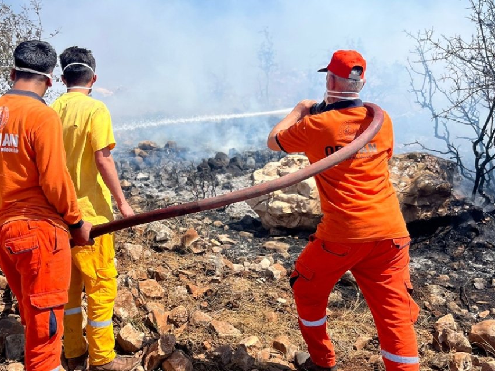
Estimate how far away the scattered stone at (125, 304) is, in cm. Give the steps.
Edges: (125, 287), (125, 320)
Real size ≈ 24.2 cm
Size in the image = 320 - 287 = 33 px
Focal length ≈ 480 px
Depth = focal length × real size / size in the image = 480 × 24.2 / 33 = 352.0 cm
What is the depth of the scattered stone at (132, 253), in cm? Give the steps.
Edges: (120, 251), (144, 251)
Real size ≈ 23.4 cm
Size in the image = 144 - 120 = 24 px
Depth = focal length × real size / size in the image = 480 × 23.4 / 24 = 468.0 cm
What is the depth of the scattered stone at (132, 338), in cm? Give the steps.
Edges: (118, 331), (142, 347)
Real size ≈ 18.8 cm
Size in the image = √((142 - 118)² + (347 - 331)²) = 29 px
Depth = focal length × real size / size in the image = 480 × 18.8 / 29 = 311.2 cm
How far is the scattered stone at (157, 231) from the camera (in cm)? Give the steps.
Edges: (144, 231), (172, 231)
Real size ≈ 30.9 cm
Size in the image = 172 - 144 = 28 px
Depth = focal length × real size / size in the image = 480 × 30.9 / 28 = 529.7 cm
